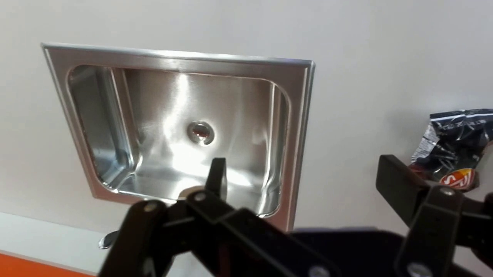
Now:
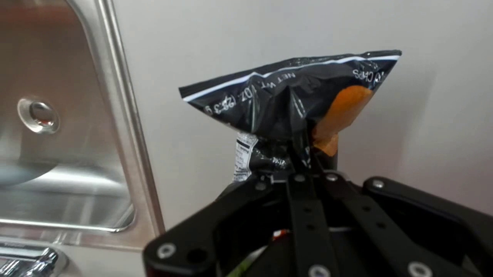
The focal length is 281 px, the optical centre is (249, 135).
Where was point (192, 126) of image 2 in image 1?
[332, 160]
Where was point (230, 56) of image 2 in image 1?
[368, 127]
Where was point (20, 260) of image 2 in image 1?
hidden
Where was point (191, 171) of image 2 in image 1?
[323, 183]
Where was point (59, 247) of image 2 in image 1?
hidden
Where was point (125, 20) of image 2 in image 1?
[312, 104]
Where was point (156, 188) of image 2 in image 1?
[296, 191]
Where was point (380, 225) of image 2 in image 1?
on the gripper
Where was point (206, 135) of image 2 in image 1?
[339, 165]
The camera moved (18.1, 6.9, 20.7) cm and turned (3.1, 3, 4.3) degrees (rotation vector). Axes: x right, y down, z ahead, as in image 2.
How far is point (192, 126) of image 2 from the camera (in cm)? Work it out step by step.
In image 1: (332, 160)
Lens distortion: small
Corrected for the turn = (332, 160) rotated by (-3.1, -3, -4.3) degrees = (319, 169)
Disparity in x = 319 − 192 = 127 px
Pixels from centre = 319 − 249 = 70 px
Depth = (focal length × move right − pixels from centre × move ahead) ÷ disparity = (281 × 18.1 − 70 × 20.7) ÷ 127 = (5086.1 − 1449) ÷ 127 = 3637.1 ÷ 127 = 28.6 cm
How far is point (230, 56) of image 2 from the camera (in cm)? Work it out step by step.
In image 1: (368, 127)
Lens distortion: small
Corrected for the turn = (368, 127) rotated by (-3.1, -3, -4.3) degrees = (351, 134)
Disparity in x = 351 − 230 = 121 px
Pixels from centre = 351 − 249 = 102 px
Depth = (focal length × move right − pixels from centre × move ahead) ÷ disparity = (281 × 18.1 − 102 × 20.7) ÷ 121 = (5086.1 − 2111.4) ÷ 121 = 2974.7 ÷ 121 = 24.6 cm
